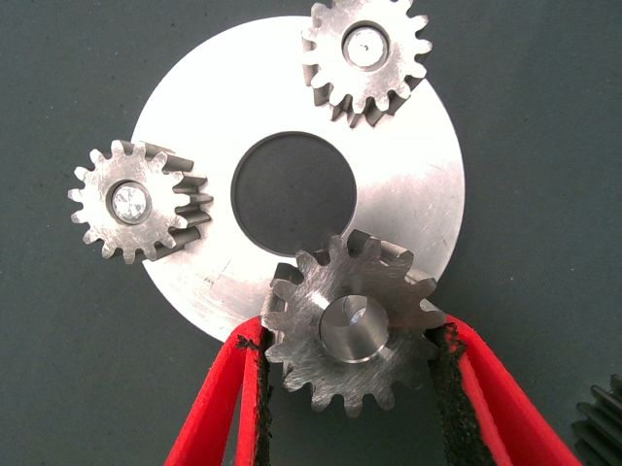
<question>Pixel x=217, y=303 to pixel x=151, y=392, how far (centimeters)? Round it. Don't use digits.</question>
<answer>Six centimetres</answer>
<question>Taking depth into account, what's the distance between pixel x=114, y=19 and pixel x=458, y=414 (centimeters)? Round it. Don't use digits.</question>
<answer>Eighteen centimetres</answer>
<question>Please compare pixel x=513, y=141 and pixel x=458, y=414 and say which is nearer to the camera.</question>
<answer>Pixel x=458, y=414</answer>
<question>How far is pixel x=141, y=225 from pixel x=513, y=141 (centimeters)? Round it. Don't use digits.</question>
<answer>Fifteen centimetres</answer>
<question>what is distance of pixel x=217, y=289 to the camera
Give it in centimeters. Round it. Don't use digits.</question>
<answer>Fifteen centimetres</answer>
<question>depth of pixel x=217, y=303
Give it in centimeters. Round it. Don't use digits.</question>
<answer>Fifteen centimetres</answer>
